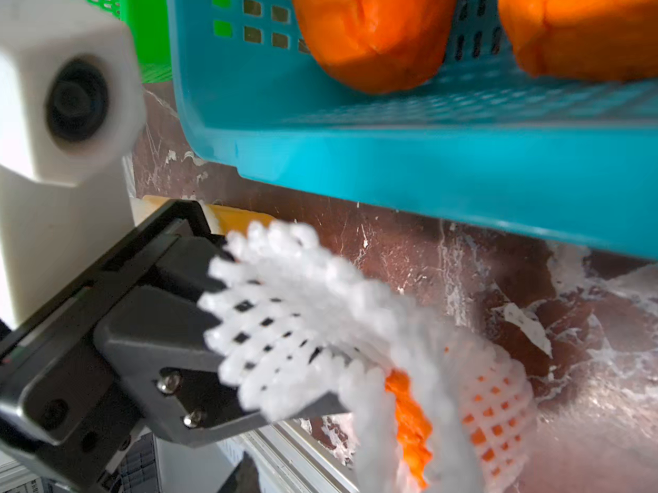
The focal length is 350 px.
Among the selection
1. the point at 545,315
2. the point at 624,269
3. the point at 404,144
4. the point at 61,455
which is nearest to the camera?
the point at 404,144

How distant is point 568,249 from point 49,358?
0.608ft

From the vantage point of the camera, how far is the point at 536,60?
0.111 metres

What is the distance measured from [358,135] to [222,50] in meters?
0.118

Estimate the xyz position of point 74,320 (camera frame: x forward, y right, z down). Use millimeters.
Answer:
(110, -77, 21)

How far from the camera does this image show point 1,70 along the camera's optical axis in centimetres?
7.1

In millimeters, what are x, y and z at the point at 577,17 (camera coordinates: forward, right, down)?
(90, 62, -53)

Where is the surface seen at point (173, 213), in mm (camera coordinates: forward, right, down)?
(160, -68, -13)

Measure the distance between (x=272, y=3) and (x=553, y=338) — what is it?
0.195 meters

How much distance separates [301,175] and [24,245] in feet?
0.263

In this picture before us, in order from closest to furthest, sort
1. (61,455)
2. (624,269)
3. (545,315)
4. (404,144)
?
(404,144)
(61,455)
(624,269)
(545,315)

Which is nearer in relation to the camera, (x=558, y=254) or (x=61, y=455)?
(x=61, y=455)

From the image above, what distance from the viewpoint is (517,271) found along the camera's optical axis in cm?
16.1

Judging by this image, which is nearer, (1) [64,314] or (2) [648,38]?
(2) [648,38]

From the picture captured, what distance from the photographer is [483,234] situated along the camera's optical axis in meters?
0.173

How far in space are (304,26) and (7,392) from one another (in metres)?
0.157

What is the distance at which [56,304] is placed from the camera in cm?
11.7

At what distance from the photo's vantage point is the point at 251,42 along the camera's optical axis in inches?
7.04

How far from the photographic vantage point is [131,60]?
9.9 centimetres

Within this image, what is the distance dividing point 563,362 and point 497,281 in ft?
0.142

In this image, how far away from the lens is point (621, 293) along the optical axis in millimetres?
131

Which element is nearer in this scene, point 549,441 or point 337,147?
point 337,147

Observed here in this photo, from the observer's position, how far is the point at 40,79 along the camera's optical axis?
0.254 ft
